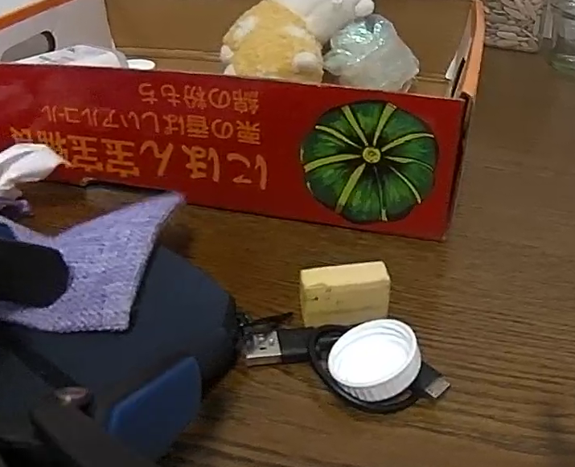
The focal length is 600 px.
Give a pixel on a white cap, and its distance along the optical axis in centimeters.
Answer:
(375, 359), 18.8 centimeters

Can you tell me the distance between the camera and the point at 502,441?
0.174m

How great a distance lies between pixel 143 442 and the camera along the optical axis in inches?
4.28

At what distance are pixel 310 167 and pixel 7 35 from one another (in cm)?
27.7

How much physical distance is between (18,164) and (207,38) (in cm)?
25.5

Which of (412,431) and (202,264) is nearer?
(412,431)

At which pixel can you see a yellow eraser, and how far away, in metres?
[347,290], 0.211 metres

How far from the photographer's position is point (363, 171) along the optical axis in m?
0.256

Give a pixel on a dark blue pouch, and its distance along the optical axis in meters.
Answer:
[71,359], 0.171 meters

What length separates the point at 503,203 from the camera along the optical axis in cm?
29.7

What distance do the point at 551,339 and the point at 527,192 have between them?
0.117m

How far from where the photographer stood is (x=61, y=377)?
0.164 metres

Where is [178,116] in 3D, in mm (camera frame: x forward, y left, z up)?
(266, 50, 52)

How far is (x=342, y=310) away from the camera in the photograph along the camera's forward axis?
0.703ft

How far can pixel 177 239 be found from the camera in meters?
0.272

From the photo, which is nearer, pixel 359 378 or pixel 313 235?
pixel 359 378

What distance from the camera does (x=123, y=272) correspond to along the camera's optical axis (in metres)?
0.196

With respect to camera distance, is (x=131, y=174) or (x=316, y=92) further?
(x=131, y=174)

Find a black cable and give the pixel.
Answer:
[281, 342]

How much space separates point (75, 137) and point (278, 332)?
0.157 metres

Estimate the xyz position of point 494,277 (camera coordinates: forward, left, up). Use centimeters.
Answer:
(24.5, -8.8, -1.9)
